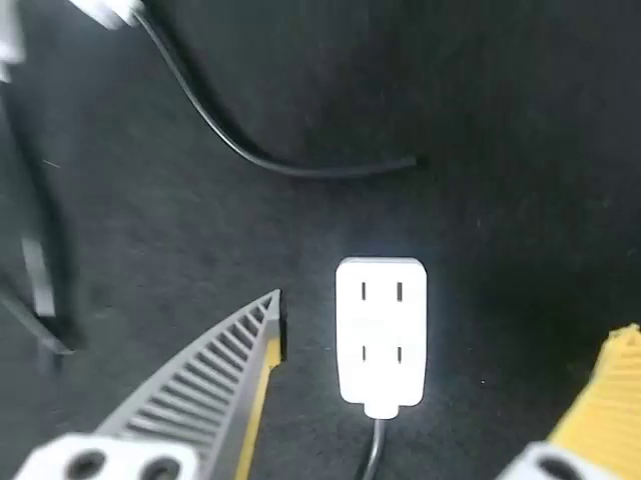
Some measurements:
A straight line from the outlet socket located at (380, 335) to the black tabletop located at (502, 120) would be 4 inches long.
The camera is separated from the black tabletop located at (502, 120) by 7 inches.
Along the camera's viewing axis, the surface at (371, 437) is 7 inches out.
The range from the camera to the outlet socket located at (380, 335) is 6 inches.
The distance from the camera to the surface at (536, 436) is 7 inches.
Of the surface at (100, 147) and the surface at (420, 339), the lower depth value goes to the surface at (420, 339).
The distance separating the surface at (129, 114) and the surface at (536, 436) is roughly 8 inches.
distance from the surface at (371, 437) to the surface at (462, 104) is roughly 5 inches
